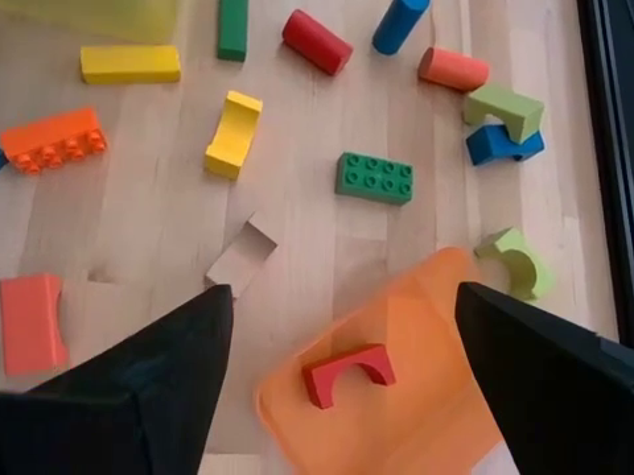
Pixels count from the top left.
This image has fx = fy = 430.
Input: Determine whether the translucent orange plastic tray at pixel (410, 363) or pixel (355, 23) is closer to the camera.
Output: the translucent orange plastic tray at pixel (410, 363)
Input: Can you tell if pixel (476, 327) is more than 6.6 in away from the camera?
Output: no
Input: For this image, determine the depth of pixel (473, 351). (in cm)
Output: 9.9 cm
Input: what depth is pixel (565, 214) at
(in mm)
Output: 440 mm
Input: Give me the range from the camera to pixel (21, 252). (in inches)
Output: 11.8 in
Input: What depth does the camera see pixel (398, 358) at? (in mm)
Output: 358 mm
